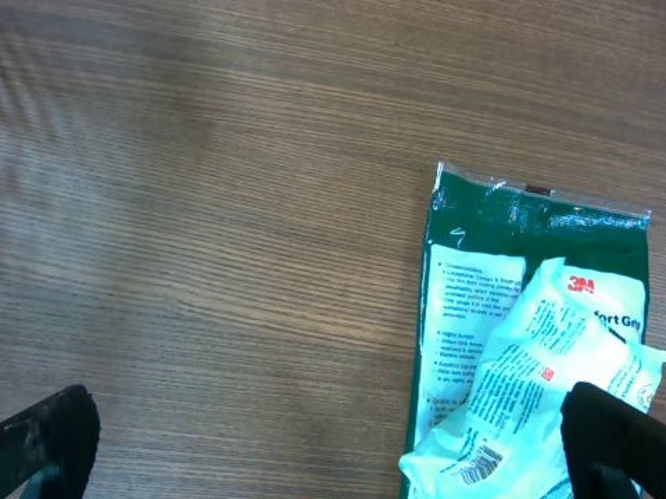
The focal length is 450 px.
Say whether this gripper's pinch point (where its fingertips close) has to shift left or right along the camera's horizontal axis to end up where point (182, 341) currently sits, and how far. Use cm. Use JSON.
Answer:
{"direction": "left", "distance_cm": 7.4}

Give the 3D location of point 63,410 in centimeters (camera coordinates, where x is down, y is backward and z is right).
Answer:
(3.0, -8.4, -5.1)

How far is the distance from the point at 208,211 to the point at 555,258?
19.0 cm

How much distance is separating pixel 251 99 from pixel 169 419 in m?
0.171

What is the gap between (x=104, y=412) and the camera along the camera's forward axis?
0.214 meters

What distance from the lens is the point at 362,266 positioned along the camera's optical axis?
241 millimetres

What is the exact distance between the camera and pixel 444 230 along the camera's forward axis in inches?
9.56

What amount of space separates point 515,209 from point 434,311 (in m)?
0.077

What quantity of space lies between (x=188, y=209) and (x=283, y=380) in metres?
0.100

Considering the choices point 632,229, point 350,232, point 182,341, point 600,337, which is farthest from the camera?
point 632,229

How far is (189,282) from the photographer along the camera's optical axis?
22.8 centimetres

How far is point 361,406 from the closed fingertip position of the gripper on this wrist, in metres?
0.143

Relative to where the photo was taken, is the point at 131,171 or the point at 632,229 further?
the point at 632,229

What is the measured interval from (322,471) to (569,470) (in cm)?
15.7

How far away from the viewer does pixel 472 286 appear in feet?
0.767

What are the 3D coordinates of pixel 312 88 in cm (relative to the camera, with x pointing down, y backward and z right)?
(-9.1, -25.4, -1.1)

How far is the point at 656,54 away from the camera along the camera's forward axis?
0.289m

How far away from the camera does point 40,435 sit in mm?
77

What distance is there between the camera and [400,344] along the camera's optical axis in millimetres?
237

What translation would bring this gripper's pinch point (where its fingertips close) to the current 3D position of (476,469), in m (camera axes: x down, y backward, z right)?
(0.058, -0.093, 0.061)

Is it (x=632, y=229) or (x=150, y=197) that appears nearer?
(x=150, y=197)

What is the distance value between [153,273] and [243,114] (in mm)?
97

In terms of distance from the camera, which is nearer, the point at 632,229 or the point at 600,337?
the point at 600,337

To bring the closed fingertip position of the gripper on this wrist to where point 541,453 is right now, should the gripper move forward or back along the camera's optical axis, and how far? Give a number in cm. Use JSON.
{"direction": "forward", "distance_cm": 8.9}

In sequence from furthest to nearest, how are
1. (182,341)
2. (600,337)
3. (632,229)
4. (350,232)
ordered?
(632,229), (350,232), (182,341), (600,337)

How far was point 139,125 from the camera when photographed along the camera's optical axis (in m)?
0.237

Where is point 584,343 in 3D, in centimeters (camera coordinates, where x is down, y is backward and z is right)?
(4.2, -20.3, 11.4)
